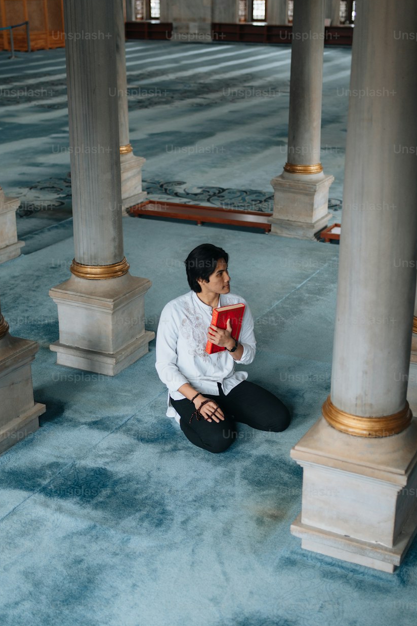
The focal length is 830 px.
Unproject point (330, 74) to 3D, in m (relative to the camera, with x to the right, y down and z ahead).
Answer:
(3.36, -6.59, 23.18)

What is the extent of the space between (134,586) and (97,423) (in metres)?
1.60

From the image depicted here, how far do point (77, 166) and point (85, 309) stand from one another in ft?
3.21

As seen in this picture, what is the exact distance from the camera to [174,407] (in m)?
4.97

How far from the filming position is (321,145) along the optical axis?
13.9 meters

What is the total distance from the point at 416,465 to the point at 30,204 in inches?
297

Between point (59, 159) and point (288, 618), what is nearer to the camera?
point (288, 618)

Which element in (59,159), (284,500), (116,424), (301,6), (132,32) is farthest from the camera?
(132,32)

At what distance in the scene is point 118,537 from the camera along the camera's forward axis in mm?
4102

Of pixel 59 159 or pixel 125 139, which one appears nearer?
pixel 125 139

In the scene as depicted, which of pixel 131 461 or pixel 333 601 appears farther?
pixel 131 461

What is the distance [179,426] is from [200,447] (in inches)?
11.4

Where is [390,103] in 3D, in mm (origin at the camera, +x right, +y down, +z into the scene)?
(723, -832, 3325)

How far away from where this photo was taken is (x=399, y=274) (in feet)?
11.8

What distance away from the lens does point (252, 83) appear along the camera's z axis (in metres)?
21.8

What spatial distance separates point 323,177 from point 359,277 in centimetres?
572

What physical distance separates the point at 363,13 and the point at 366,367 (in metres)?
1.49

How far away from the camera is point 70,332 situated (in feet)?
19.7

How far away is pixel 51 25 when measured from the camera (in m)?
30.1

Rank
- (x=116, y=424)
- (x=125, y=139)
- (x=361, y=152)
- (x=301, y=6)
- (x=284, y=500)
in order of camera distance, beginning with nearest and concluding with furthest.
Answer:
(x=361, y=152) < (x=284, y=500) < (x=116, y=424) < (x=301, y=6) < (x=125, y=139)

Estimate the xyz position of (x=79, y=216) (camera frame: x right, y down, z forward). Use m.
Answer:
(-0.88, -0.66, 5.72)

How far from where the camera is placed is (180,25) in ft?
106

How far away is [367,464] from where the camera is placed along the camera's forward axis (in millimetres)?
3735
